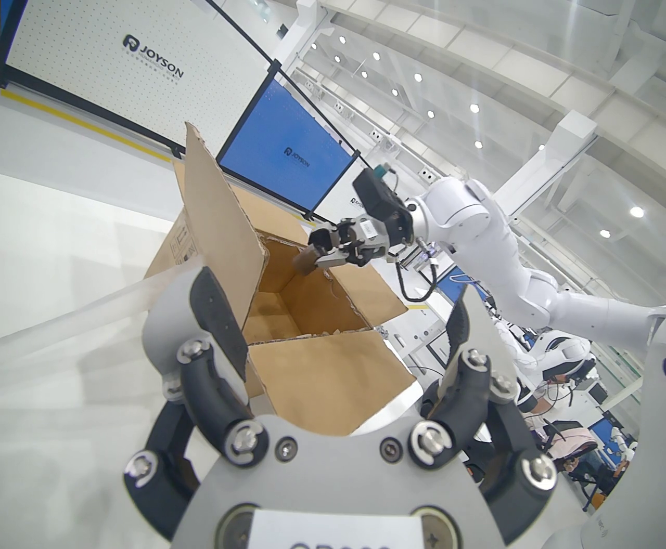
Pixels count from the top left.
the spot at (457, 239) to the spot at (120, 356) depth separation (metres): 0.10
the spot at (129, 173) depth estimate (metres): 1.56
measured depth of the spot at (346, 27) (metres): 6.61
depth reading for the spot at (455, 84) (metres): 5.93
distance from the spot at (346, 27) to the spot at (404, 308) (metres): 9.27
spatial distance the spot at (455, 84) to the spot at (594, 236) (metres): 5.12
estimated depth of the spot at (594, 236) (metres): 5.70
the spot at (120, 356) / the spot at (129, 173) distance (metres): 1.84
